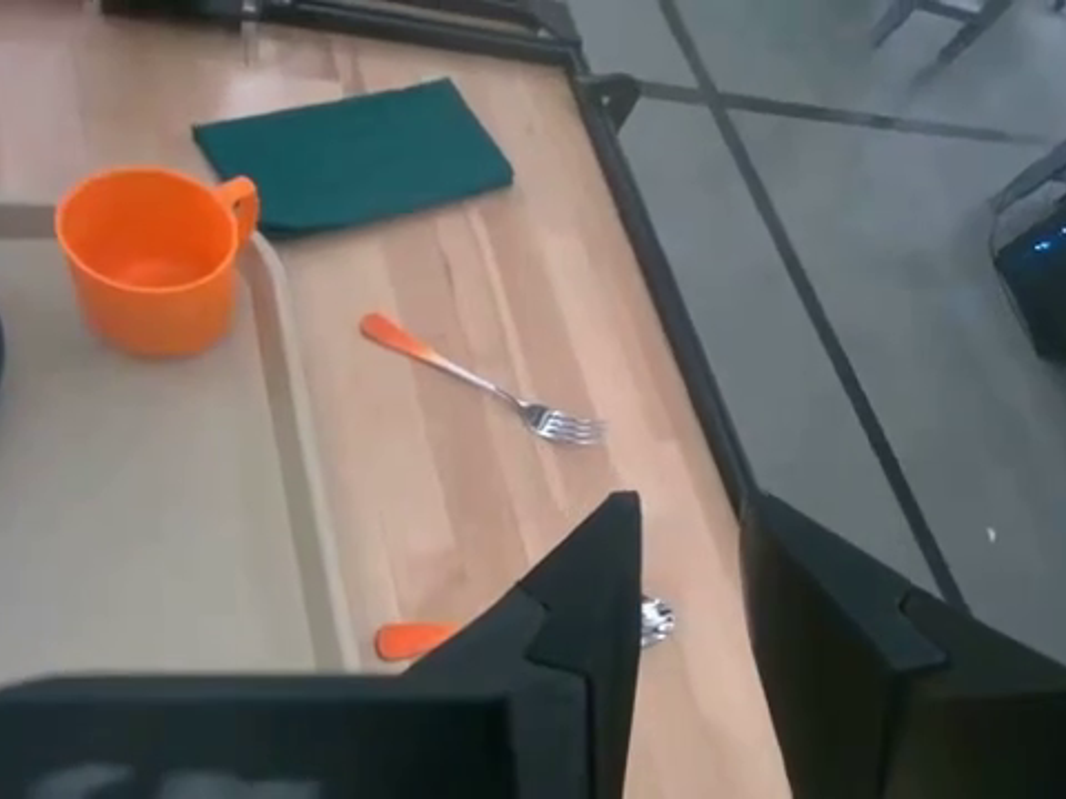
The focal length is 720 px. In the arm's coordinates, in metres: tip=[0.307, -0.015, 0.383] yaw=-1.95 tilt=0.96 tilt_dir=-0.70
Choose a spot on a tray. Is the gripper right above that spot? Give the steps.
Tray: at (121, 511)
Where the gripper would land: (362, 735)
Offset right in the picture ≈ -0.160 m
Offset up in the picture ≈ 0.112 m
Picture right, in the arm's axes = (cos(yaw), sin(yaw)) = (cos(-1.95), sin(-1.95)) = (-0.370, -0.929)
Picture up, in the arm's axes = (-sin(yaw), cos(yaw)) = (0.929, -0.370)
Move = offset right × picture right + offset up × picture up = -0.160 × (-0.370, -0.929) + 0.112 × (0.929, -0.370) = (0.163, 0.107) m
Target = tip + move = (0.307, -0.015) + (0.163, 0.107) = (0.470, 0.092) m
Length of the move = √(0.163² + 0.107²) = 0.195 m
Lined up (within 0.02 m)? 0.195 ≥ 0.02, so no
